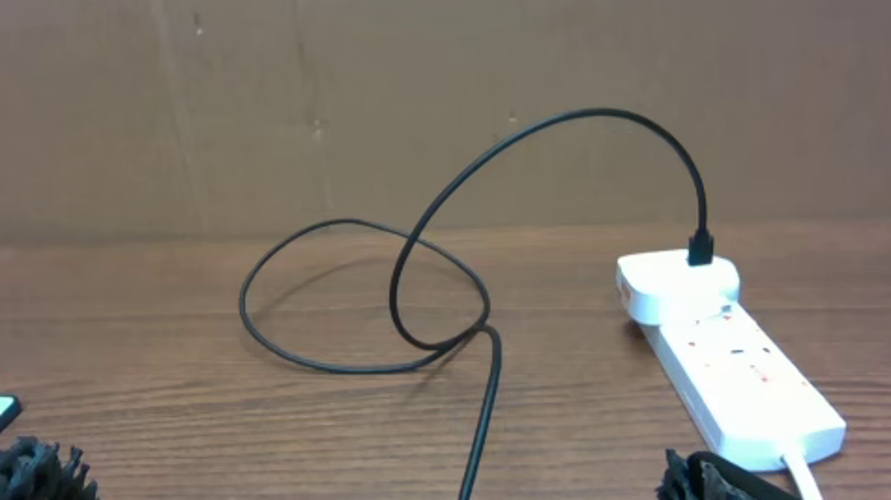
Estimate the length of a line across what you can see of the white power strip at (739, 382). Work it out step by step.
Real span ≈ 17.7 cm
Opposite edges: (648, 255), (819, 494)
Span in the image = √((819 - 648)² + (494 - 255)²) = 294 px
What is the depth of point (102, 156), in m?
0.658
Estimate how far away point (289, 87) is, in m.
0.590
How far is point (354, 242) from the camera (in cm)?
62.6
